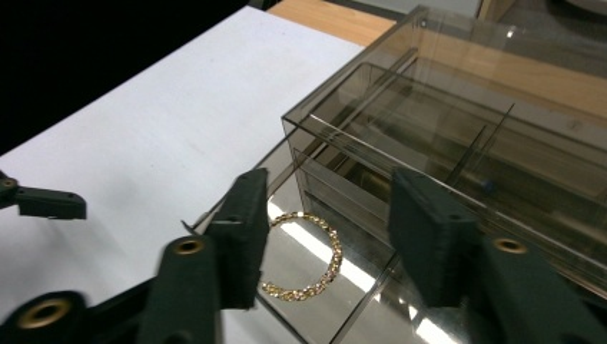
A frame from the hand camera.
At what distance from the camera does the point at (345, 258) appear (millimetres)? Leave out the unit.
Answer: 216
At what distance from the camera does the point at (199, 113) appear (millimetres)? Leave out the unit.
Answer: 328
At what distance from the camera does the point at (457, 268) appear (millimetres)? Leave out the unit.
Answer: 72
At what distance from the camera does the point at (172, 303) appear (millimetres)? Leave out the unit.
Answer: 53
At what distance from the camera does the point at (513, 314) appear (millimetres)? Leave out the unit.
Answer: 52
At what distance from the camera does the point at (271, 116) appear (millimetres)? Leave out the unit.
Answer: 312
